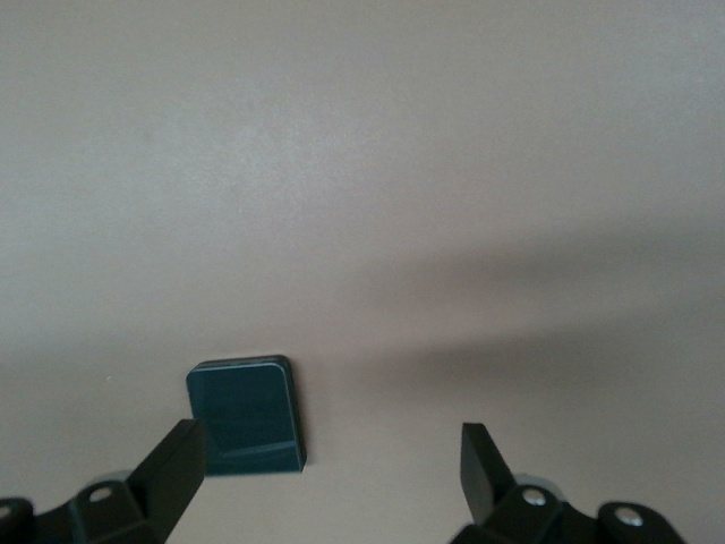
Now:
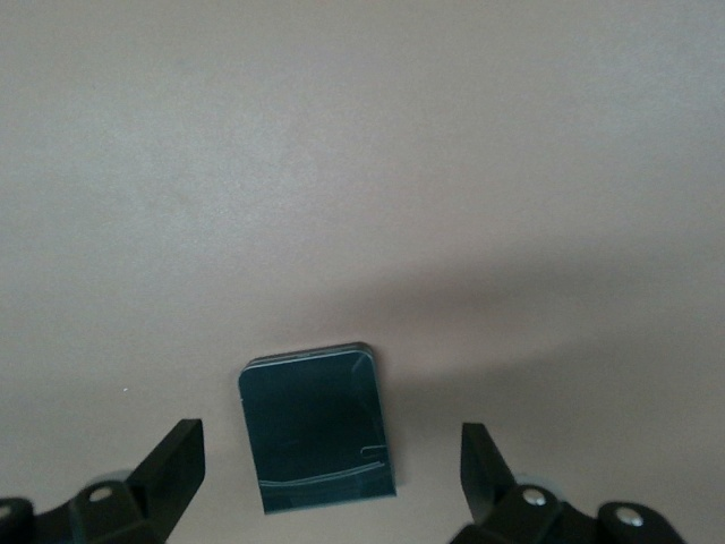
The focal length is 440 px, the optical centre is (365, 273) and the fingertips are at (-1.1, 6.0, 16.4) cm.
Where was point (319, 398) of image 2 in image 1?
[245, 396]
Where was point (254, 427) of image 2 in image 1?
[199, 415]
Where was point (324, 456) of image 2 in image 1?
[248, 438]
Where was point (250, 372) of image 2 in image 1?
[196, 373]
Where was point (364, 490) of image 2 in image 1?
[275, 464]
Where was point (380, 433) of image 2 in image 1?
[288, 425]
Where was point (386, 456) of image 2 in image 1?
[295, 442]
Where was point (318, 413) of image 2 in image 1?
[244, 407]
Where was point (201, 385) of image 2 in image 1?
[163, 379]
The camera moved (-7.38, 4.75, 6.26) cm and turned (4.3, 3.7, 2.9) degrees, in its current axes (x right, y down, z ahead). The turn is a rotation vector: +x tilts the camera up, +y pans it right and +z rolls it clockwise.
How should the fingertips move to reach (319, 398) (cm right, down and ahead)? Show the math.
In image 1: (245, 396)
Lens distortion: small
Corrected for the turn = (245, 396) rotated by (-4.3, -3.7, -2.9) degrees = (218, 442)
Parallax in x = 218 - 319 = -101 px
Pixels from centre = 218 - 365 = -147 px
Depth = (focal length × move right - pixels from centre × move ahead) / parallax = (440 × (-7.38) - (-147) × 6.26) / (-101) = (-3247.2 - (-920.22)) / (-101) = -2326.98 / (-101) = 23.0 cm
Right of the camera = (x - centre x) × depth / focal length = (319 - 365) × 23.0 / 440 = -2.4 cm
Down from the camera = (y - centre y) × depth / focal length = (398 - 273) × 23.0 / 440 = 6.5 cm
Offset = (right, down, depth) - fingertips = (-2.4, 6.5, 23.0) - (-1.1, 6.0, 16.4) = (-1.3, 0.5, 6.6) cm
Between the fingers? no
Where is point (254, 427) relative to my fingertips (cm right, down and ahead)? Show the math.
In image 1: (199, 415)
Lens distortion: small
Corrected for the turn = (199, 415) rotated by (-4.3, -3.7, -2.9) degrees = (169, 466)
Parallax in x = 169 - 254 = -85 px
Pixels from centre = 169 - 365 = -196 px
Depth = (focal length × move right - pixels from centre × move ahead) / parallax = (440 × (-7.38) - (-196) × 6.26) / (-85) = (-3247.2 - (-1226.96)) / (-85) = -2020.24 / (-85) = 23.8 cm
Right of the camera = (x - centre x) × depth / focal length = (254 - 365) × 23.8 / 440 = -6.0 cm
Down from the camera = (y - centre y) × depth / focal length = (427 - 273) × 23.8 / 440 = 8.3 cm
Offset = (right, down, depth) - fingertips = (-6.0, 8.3, 23.8) - (-1.1, 6.0, 16.4) = (-4.9, 2.3, 7.4) cm
Between the fingers? no
